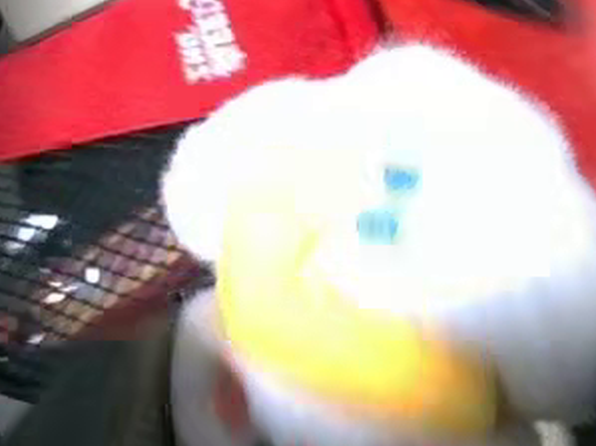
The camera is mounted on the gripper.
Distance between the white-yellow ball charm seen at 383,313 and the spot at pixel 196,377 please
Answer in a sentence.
The 3D distance between the white-yellow ball charm seen at 383,313 and the spot at pixel 196,377 comes to 2 centimeters.
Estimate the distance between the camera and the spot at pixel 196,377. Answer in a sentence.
The camera's distance to the spot at pixel 196,377 comes out to 9 centimeters.
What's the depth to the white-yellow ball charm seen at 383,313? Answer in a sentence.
The camera depth at the white-yellow ball charm seen at 383,313 is 8 centimeters.
